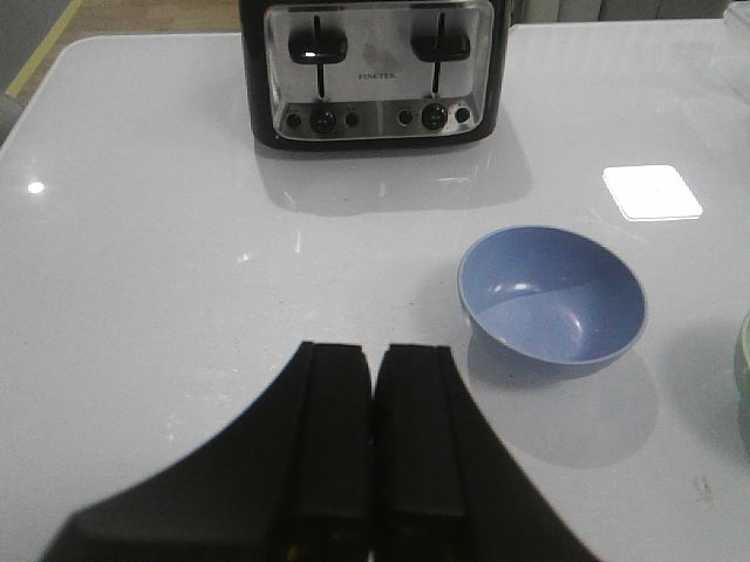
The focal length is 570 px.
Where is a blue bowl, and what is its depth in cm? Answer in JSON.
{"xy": [545, 293], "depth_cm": 47.9}
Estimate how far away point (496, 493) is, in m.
0.07
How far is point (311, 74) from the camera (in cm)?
55.9
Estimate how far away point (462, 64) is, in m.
0.56
